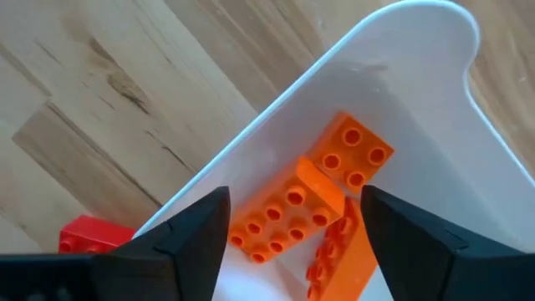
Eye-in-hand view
For reaching the orange studded block seen at (349, 153), does the white bin seen at (389, 76) go up or down in the picture?
A) down
B) up
A
Will the fingertips stop short of the orange studded block seen at (349, 153) if the gripper is pushed forward 1.9 in?
A) No
B) Yes
A
Is the hand placed to the right of the white bin seen at (389, 76)?
A) No
B) Yes
A
Tell me: right or left, which direction moves the gripper away from the orange studded block seen at (349, 153)?
A) right
B) left
B
